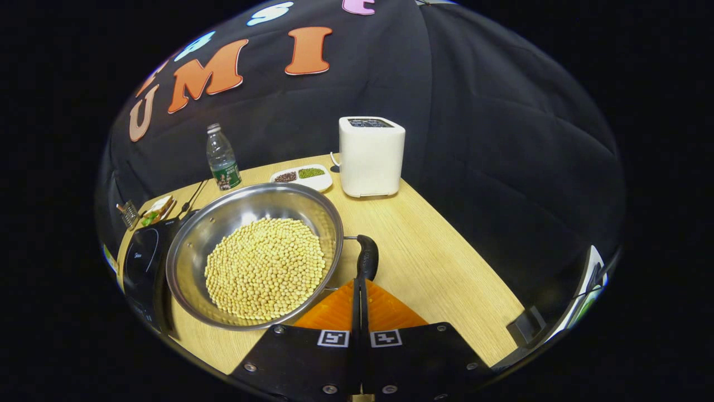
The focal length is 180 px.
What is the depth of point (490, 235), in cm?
52.1
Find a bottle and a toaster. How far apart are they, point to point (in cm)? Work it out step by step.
Bottle: at (219, 149), depth ≈ 25.0 cm
Toaster: at (370, 134), depth ≈ 26.9 cm
Offset across the image ≈ 28.3 cm
Depth offset = 26.9 - 25.0 = 1.9 cm
Straight-line distance = √(offset across the image² + depth offset²) = √(28.3² + 1.9²) = 28.4 cm
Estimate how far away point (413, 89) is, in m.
0.56
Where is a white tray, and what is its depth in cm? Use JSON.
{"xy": [318, 183], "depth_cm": 38.6}
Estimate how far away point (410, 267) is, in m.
0.21
